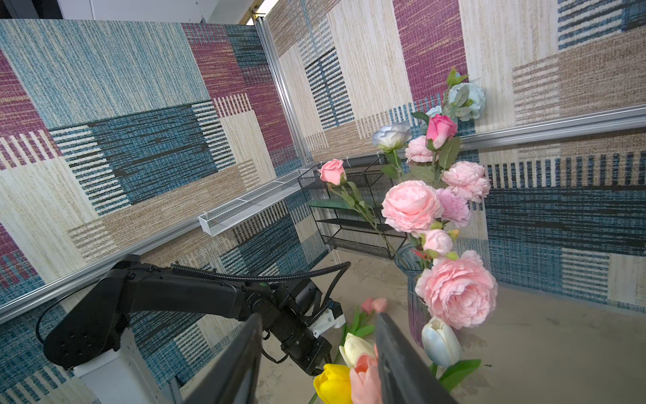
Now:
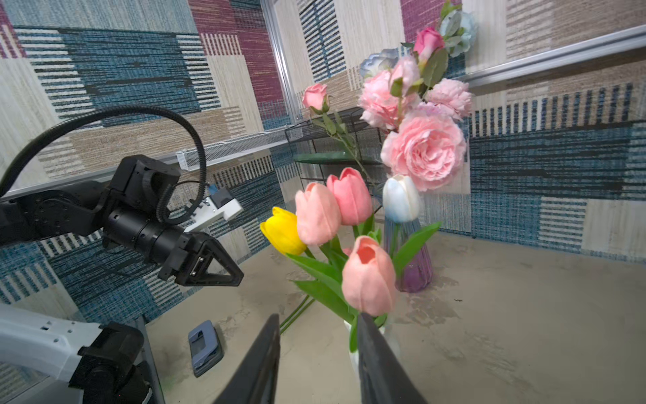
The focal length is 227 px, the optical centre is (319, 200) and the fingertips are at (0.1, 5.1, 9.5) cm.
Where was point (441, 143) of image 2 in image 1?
[476, 292]
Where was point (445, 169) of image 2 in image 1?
[481, 314]
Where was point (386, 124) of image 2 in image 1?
[412, 233]
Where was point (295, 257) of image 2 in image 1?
out of view
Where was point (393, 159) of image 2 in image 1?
[428, 298]
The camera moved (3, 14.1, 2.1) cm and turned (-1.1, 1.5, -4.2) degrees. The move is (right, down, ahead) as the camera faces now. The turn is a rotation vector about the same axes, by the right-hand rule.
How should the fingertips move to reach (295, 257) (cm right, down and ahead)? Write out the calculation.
Match in image 1: out of view, so can't triangulate
Depth by eye ≈ 19.8 cm
Right of the camera ≈ -2.1 cm
Down from the camera ≈ 4.6 cm
Offset = (right, down, depth) - fingertips = (-2.1, 4.6, 19.8) - (0.1, 5.1, 9.5) = (-2.2, -0.5, 10.3) cm
Between the fingers? no
